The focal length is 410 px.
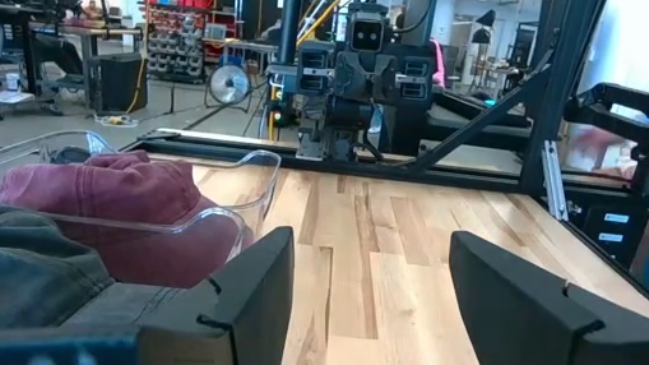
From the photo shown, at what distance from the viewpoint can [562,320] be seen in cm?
6.2

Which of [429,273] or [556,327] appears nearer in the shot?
[556,327]

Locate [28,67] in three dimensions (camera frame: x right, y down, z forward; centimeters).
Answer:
(-231.5, -90.6, 327.7)

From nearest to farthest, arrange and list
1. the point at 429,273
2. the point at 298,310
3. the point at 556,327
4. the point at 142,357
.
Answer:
the point at 142,357 → the point at 556,327 → the point at 298,310 → the point at 429,273

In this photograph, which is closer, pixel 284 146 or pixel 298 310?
pixel 298 310

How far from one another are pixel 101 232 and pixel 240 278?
0.863 ft

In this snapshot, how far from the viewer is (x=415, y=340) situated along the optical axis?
0.31 meters

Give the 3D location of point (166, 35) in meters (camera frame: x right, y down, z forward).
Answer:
(-1.380, -1.290, 3.626)

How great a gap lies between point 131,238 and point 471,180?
449mm

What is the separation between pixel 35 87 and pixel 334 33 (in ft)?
11.84

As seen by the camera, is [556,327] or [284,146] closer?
[556,327]

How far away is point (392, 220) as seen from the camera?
46.3 centimetres

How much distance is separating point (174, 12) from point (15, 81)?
4.356ft

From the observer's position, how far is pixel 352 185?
535mm

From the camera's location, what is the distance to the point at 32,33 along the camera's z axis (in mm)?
3261

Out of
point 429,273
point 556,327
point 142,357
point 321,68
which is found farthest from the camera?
point 321,68

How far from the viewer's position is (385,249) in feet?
1.34

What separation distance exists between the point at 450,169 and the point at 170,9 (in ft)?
11.89

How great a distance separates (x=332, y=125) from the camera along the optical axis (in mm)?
587

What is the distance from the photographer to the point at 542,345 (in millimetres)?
68

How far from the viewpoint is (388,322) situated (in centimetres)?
32.0

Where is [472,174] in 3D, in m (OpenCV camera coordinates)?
(0.223, -0.013, 0.613)

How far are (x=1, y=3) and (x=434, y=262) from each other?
3.95m
